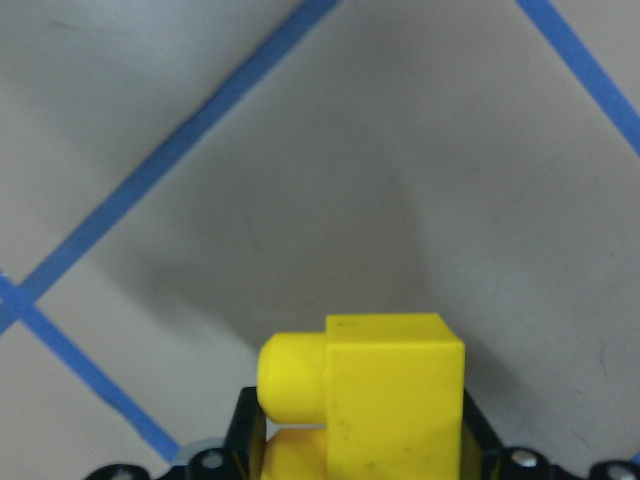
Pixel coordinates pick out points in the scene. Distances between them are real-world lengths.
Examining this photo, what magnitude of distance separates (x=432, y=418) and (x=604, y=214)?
5.10 inches

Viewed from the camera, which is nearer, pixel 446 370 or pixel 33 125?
pixel 446 370

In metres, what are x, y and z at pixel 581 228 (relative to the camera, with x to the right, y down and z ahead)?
(0.110, -0.006, 0.197)

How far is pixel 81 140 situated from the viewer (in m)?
0.190

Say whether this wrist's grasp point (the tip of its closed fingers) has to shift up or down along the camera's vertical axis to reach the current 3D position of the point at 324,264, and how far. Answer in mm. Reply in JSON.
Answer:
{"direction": "up", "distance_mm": 48}

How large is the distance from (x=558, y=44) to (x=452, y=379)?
0.478 feet

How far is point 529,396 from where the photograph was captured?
0.681ft

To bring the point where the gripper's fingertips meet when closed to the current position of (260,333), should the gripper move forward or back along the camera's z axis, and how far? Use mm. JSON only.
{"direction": "forward", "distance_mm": 42}

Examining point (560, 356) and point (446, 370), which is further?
point (560, 356)

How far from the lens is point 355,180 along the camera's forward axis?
19.3cm

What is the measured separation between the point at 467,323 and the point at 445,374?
0.084 meters

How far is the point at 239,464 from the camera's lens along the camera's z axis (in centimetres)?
11.4

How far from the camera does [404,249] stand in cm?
19.7

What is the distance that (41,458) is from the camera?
0.209 meters

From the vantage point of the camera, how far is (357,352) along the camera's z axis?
0.124 m

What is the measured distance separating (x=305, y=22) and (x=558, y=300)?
0.158m

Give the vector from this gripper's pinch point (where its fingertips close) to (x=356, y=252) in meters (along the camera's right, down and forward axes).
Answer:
(0.002, -0.053, 0.037)

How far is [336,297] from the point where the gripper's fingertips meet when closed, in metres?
0.052

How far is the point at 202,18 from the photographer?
0.184 meters

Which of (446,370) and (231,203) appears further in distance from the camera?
(231,203)

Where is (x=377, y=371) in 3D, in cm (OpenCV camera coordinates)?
(1.5, 3.5, 12.4)

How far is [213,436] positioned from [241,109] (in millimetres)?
144

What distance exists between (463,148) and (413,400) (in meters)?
0.111

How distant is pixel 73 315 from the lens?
20.0cm

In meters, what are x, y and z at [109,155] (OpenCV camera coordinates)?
(-0.088, -0.036, 0.191)
